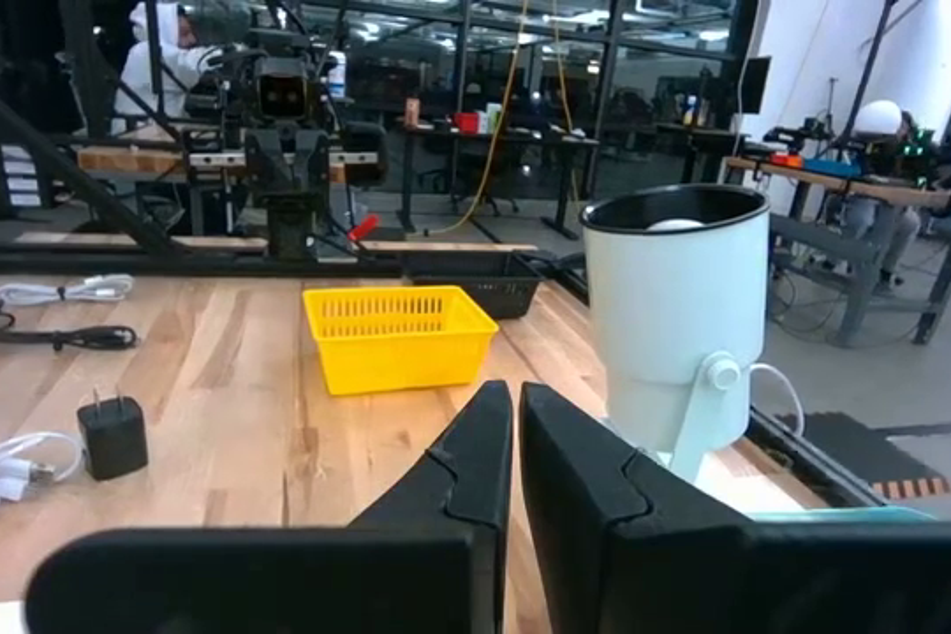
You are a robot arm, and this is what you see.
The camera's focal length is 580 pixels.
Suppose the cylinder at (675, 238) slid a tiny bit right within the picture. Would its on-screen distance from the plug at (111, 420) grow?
Yes.

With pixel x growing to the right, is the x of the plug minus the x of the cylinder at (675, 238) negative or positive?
Negative.

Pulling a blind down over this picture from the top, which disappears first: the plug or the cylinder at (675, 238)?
The cylinder.

